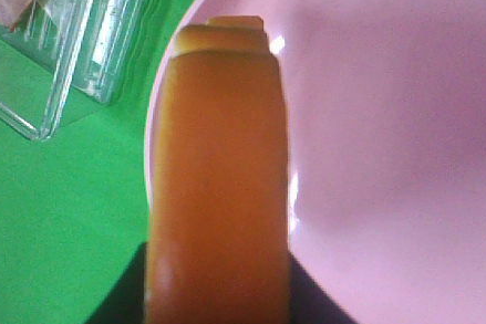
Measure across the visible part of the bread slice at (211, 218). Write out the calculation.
Real size ≈ 2.0 cm
Opposite edges: (151, 218), (286, 220)
Size in pixels = sqrt((286 - 151)^2 + (220 - 218)^2) = 135 px
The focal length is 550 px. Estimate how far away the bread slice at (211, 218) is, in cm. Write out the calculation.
Distance from the camera = focal length * real size / size in pixels = 550 * 2.0 / 135 = 8.1 cm
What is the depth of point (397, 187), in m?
0.213
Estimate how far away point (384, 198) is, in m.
0.217
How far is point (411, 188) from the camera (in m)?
0.210
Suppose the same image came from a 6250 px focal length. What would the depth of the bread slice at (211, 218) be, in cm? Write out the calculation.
Distance from the camera = focal length * real size / size in pixels = 6250 * 2.0 / 135 = 92.6 cm
